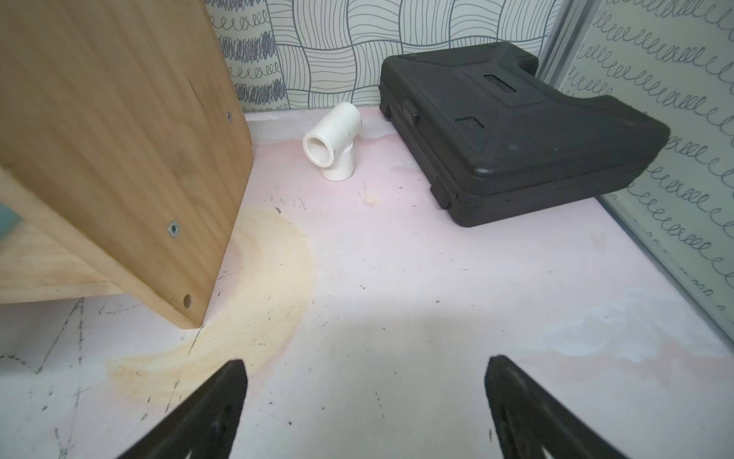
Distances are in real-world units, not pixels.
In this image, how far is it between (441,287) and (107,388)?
0.740 feet

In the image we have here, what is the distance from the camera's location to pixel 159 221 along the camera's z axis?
5.64 inches

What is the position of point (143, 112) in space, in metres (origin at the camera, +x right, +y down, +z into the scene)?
(-0.117, -0.055, 0.136)

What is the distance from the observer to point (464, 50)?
32.8cm

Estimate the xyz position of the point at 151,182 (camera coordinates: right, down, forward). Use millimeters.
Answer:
(-115, -21, 139)

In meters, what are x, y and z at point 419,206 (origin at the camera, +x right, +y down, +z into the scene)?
(0.055, -0.016, 0.249)

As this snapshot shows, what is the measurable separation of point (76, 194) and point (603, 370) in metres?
0.285

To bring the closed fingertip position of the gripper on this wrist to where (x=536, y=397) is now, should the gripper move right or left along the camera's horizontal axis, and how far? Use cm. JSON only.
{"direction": "right", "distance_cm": 4.7}

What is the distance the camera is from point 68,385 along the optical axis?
0.518 ft

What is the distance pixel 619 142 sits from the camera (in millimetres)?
208

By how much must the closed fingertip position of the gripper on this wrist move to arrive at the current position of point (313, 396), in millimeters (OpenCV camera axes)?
(-30, 45, 58)

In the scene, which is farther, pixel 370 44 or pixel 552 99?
pixel 370 44

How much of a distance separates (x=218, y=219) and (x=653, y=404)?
30.7 centimetres

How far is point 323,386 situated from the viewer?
0.156m

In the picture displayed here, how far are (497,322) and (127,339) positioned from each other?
0.832 feet

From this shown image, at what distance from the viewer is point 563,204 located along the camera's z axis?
9.73 inches

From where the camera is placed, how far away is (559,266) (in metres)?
0.205

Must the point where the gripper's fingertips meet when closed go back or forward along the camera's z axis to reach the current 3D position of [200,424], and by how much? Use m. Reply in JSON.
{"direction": "back", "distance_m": 0.020}

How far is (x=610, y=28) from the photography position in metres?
0.310

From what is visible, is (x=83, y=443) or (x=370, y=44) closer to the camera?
(x=83, y=443)

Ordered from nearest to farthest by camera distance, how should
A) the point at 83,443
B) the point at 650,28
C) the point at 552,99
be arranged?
the point at 83,443 < the point at 552,99 < the point at 650,28

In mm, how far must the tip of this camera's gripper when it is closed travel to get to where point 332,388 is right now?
76

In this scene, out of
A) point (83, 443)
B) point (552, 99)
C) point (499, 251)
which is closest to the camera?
point (83, 443)

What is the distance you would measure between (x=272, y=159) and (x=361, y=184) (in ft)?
0.369

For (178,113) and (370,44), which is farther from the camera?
(370,44)

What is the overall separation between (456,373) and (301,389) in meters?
0.096

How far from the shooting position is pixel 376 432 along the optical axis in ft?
0.465
